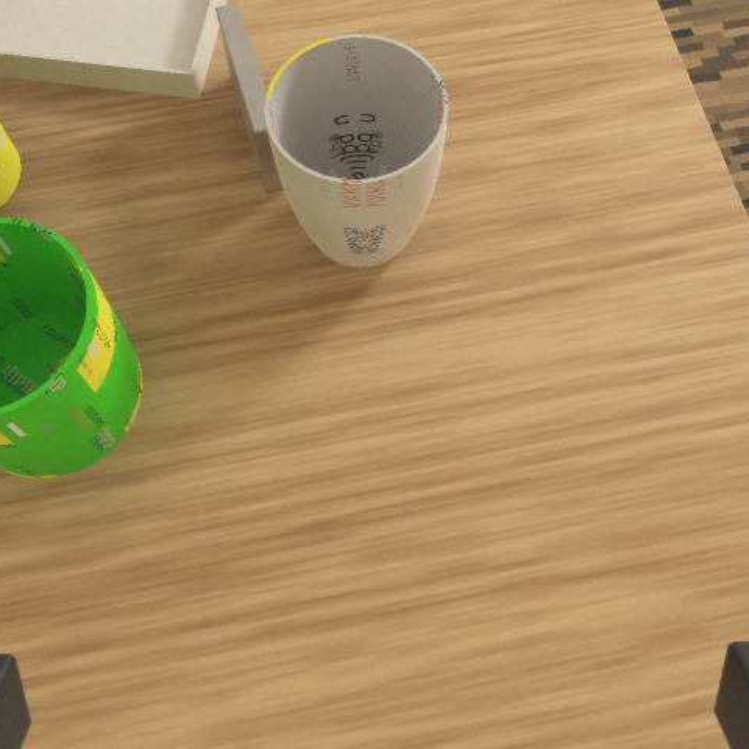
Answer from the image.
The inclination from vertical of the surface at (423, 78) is 1 deg.
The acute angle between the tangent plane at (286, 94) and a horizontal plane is 89 deg.
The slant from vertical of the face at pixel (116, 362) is 1 deg.
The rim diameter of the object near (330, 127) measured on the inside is 7.9cm.
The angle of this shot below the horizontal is 68 deg.
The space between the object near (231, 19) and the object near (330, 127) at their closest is 0.7cm.
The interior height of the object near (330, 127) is 9.2cm.
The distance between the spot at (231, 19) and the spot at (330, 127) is 8.1cm.
